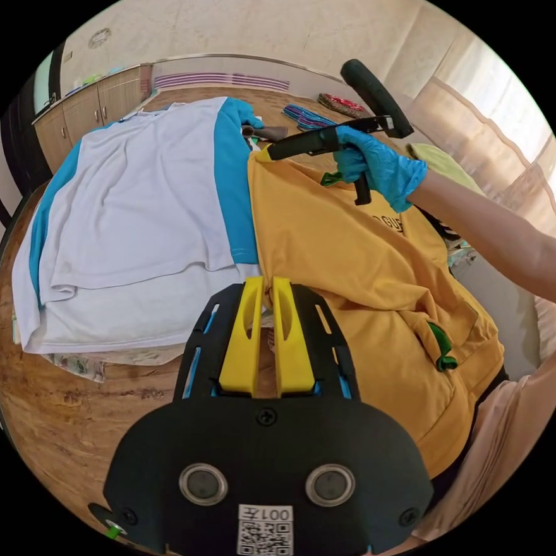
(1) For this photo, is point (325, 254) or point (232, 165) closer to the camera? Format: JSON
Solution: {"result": "point (325, 254)"}
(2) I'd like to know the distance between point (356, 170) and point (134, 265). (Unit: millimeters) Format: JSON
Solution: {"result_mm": 315}
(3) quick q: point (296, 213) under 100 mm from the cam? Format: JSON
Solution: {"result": false}
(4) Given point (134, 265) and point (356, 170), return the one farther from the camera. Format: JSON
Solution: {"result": "point (356, 170)"}
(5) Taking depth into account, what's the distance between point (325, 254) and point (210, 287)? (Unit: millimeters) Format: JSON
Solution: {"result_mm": 142}
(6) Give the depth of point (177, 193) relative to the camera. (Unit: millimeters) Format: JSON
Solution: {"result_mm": 211}
